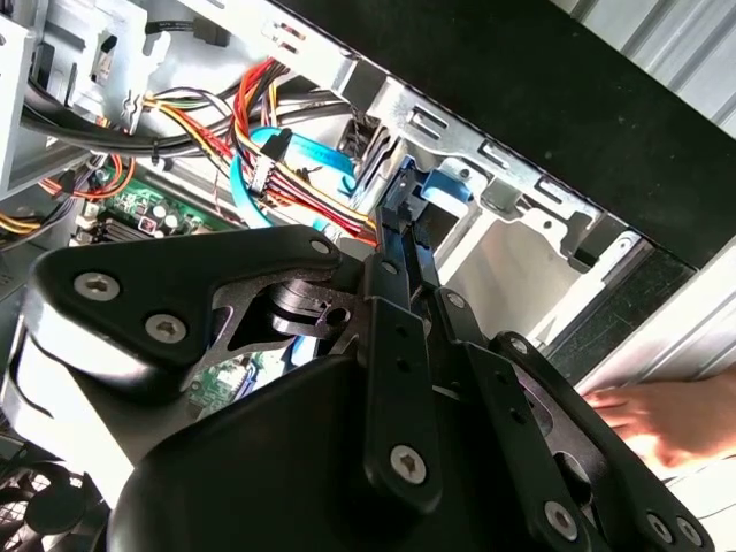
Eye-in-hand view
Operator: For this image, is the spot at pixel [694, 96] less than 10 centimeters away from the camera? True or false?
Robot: false
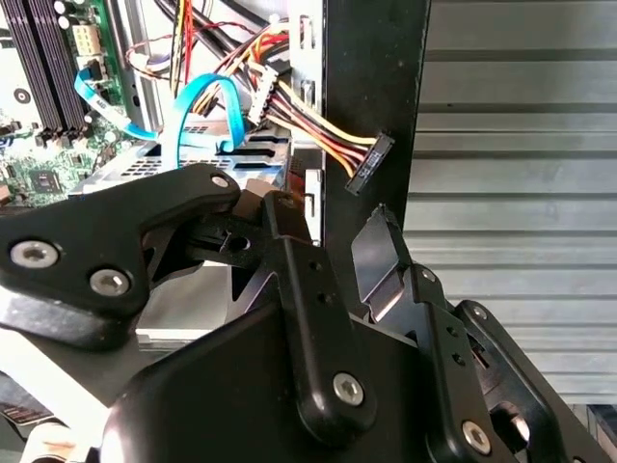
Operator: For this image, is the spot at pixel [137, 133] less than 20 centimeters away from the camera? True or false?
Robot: false
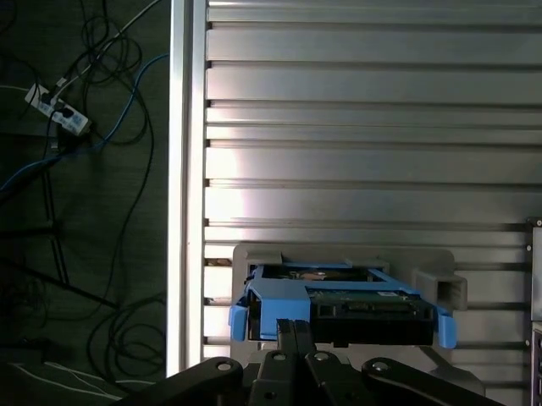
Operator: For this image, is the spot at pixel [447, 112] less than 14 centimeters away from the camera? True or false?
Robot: false
